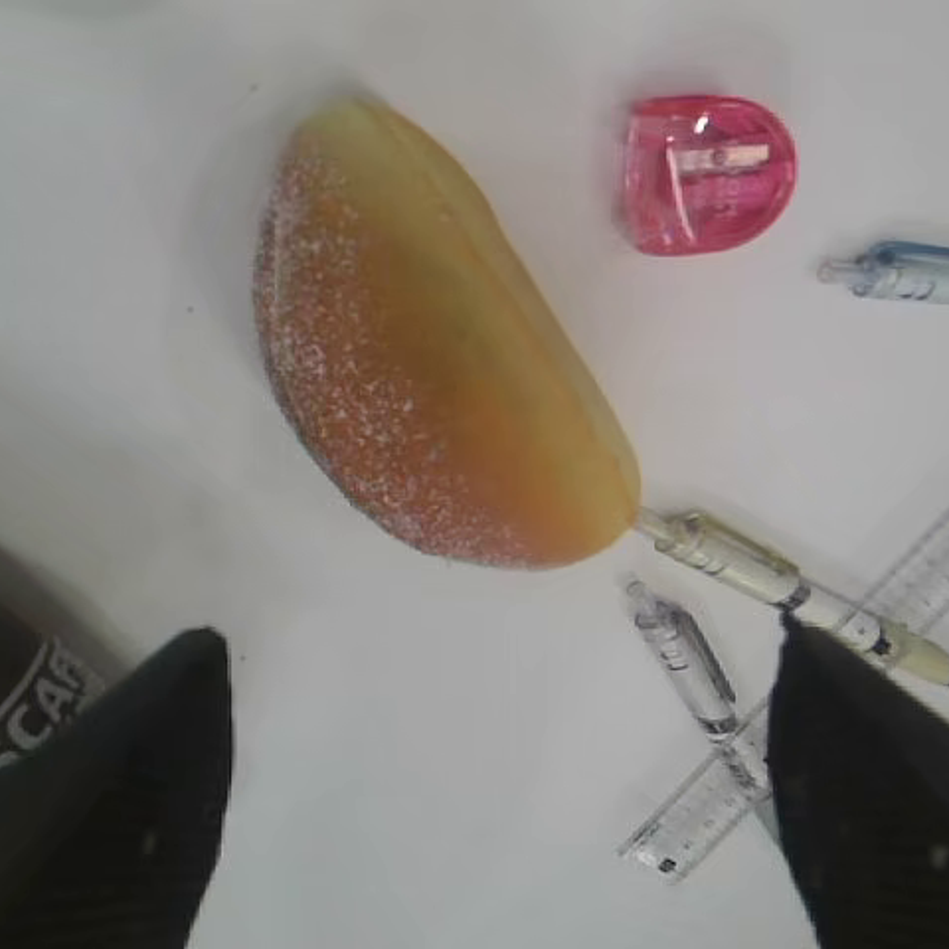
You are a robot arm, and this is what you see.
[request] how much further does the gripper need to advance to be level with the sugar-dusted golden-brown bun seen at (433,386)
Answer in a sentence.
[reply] Along where the gripper points, the separation between its tips and the sugar-dusted golden-brown bun seen at (433,386) is 74 mm.
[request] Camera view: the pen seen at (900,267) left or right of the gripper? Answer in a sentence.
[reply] In the photo, the pen seen at (900,267) is found to the right of the gripper.
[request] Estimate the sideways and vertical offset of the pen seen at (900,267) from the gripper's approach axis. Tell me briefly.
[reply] You'd move 107 mm right and 22 mm up.
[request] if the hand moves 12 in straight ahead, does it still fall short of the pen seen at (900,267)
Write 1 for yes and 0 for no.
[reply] 0
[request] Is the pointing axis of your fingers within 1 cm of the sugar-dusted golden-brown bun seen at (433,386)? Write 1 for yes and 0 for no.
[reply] 0
